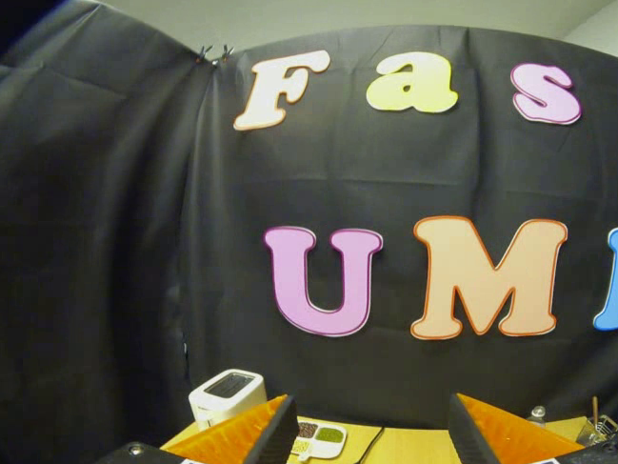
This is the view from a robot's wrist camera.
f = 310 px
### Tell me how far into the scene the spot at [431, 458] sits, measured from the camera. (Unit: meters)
~0.466 meters

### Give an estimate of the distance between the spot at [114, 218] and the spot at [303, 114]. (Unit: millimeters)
~578 millimeters

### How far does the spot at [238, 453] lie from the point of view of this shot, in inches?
~3.2 inches

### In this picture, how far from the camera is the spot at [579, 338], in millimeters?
~449 millimeters

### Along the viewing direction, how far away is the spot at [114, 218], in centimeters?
~68.6 centimeters

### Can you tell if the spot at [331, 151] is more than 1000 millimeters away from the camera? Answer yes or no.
no

